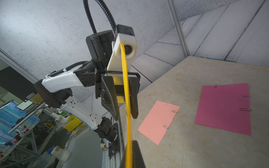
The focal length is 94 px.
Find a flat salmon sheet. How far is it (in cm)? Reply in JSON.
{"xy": [158, 123], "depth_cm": 46.7}
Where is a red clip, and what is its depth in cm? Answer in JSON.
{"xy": [215, 86], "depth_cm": 43.4}
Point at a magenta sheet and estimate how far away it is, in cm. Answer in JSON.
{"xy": [222, 109], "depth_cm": 35.7}
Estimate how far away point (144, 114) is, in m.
0.558
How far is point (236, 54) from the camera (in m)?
0.459
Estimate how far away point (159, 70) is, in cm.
75.1
